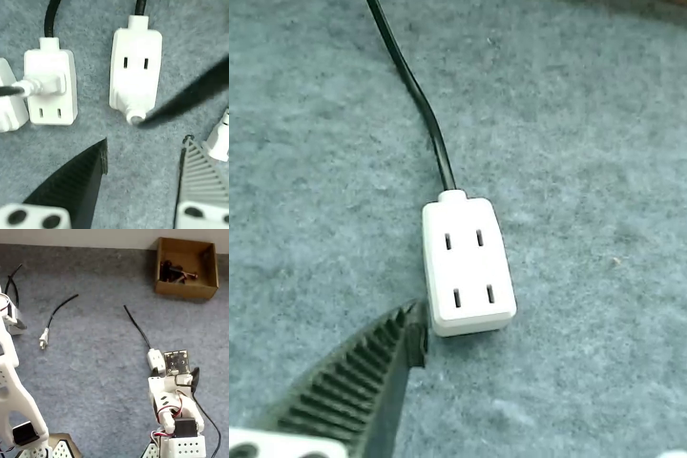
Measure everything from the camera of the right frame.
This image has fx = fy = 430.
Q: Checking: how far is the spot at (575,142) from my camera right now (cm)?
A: Close to 20.7 cm.
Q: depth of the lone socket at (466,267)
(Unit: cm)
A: The lone socket at (466,267) sits about 15.6 cm away.
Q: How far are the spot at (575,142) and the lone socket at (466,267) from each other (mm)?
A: Just about 92 mm.
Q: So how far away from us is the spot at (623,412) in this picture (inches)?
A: 6.1 in.
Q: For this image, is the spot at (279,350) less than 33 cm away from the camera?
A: yes
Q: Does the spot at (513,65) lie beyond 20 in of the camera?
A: no
